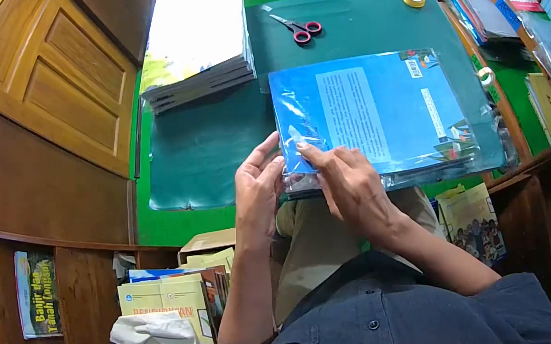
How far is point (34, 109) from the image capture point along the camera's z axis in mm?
733

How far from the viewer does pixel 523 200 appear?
2.095 feet

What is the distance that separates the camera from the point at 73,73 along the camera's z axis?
0.935 meters

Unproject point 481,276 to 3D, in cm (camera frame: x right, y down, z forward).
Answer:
(27.1, 14.1, 28.1)

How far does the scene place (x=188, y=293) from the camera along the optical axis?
50.7 centimetres

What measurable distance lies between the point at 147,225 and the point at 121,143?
17.39 inches

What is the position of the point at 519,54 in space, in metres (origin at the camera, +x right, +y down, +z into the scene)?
(0.928, -0.431, 0.690)

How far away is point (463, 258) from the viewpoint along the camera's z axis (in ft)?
0.948

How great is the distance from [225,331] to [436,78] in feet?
1.646

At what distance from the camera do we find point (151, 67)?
46.4 cm

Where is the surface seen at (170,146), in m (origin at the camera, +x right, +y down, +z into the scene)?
(-0.182, -0.044, 0.467)

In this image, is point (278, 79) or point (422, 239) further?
point (278, 79)

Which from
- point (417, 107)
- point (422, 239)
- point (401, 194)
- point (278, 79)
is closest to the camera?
point (422, 239)

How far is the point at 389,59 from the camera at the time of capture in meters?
0.420

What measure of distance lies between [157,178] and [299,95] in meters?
0.274

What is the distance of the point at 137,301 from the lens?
50.3 cm

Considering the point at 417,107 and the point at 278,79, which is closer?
the point at 417,107

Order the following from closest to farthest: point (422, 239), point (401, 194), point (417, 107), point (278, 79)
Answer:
point (422, 239) < point (417, 107) < point (278, 79) < point (401, 194)

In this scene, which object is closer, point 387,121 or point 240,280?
point 240,280

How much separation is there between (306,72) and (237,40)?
0.125 meters

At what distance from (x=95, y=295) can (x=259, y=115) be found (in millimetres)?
680

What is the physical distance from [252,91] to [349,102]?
164 mm

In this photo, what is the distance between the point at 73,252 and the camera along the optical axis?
0.597 metres
